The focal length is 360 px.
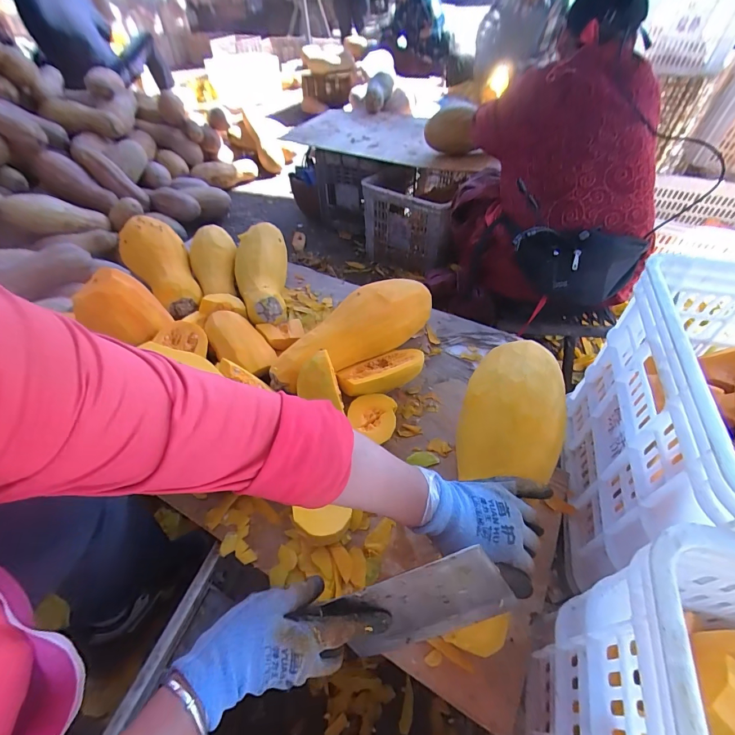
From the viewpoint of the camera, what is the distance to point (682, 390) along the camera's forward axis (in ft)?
1.068

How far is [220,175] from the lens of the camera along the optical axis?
5.147ft

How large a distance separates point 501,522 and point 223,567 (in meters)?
0.420

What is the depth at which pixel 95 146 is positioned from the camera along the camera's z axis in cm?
126.1

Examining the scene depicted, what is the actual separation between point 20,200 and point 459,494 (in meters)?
1.477

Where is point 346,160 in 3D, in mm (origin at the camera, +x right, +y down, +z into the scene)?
(-71, -694, 1217)

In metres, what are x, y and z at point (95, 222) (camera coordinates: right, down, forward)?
(-0.896, -0.478, 1.197)

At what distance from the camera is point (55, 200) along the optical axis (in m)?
1.108

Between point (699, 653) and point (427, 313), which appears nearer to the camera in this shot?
point (699, 653)

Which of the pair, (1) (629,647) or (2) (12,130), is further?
(2) (12,130)

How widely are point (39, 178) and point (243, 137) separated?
865mm

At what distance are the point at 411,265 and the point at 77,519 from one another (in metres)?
1.196

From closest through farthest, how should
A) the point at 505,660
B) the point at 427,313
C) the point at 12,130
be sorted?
the point at 505,660, the point at 427,313, the point at 12,130

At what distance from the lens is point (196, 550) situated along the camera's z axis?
2.193 feet

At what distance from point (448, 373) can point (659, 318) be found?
1.093 feet

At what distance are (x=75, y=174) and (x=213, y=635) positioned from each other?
1557mm

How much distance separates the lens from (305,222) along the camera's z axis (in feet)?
5.038

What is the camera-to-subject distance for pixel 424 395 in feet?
2.116

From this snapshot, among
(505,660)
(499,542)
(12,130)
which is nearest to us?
(499,542)

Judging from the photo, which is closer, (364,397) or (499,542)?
(499,542)

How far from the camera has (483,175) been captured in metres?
1.003

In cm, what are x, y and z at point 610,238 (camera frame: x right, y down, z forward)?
(45.8, -24.2, 68.2)

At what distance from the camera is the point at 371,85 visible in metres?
1.416
